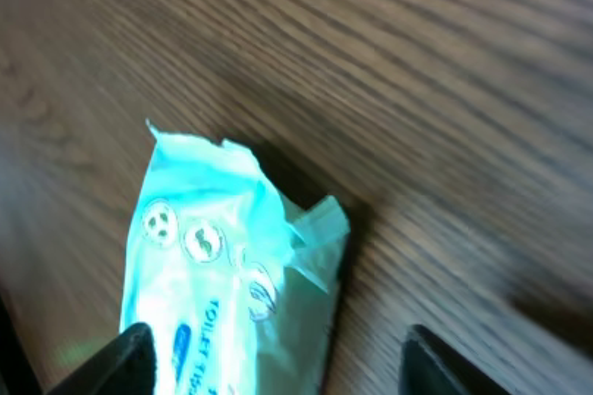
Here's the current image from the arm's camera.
how far to the teal wipes packet from the fingertips
Answer in centimeters. Number only. Answer: 3.7
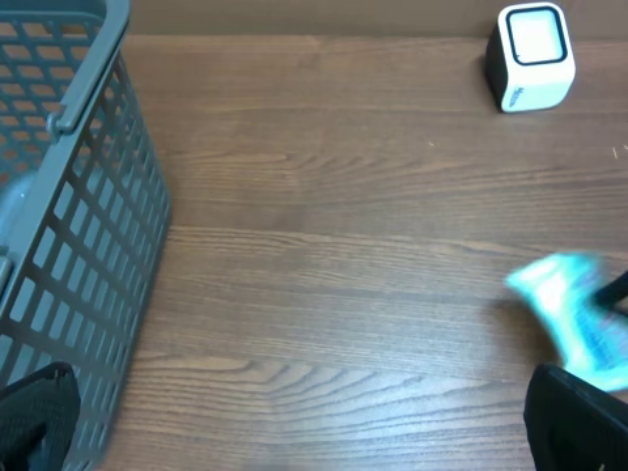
how far to the teal wipes packet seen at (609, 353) from the fingertips
Answer in centimeters. Number only. Answer: 40.0
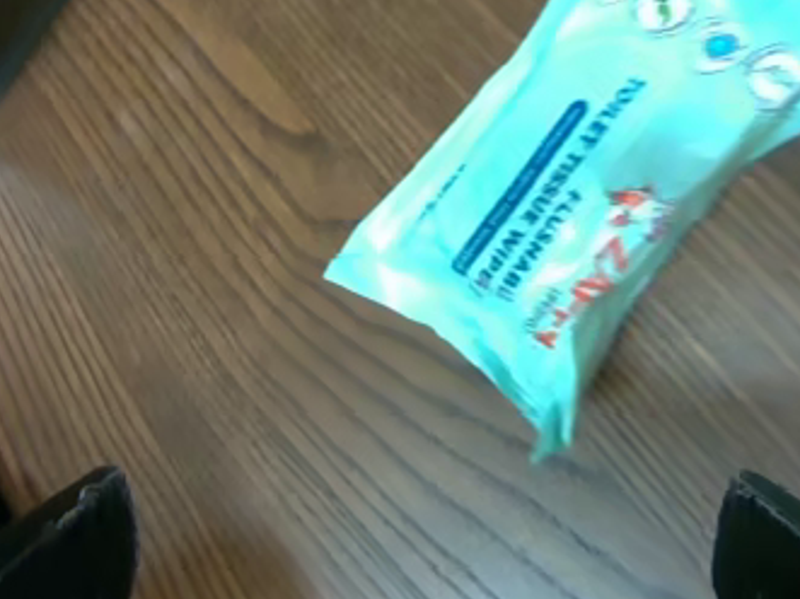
how far to the teal wipes packet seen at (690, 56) from the fingertips
Answer in centimeters. Number only. Answer: 11.9
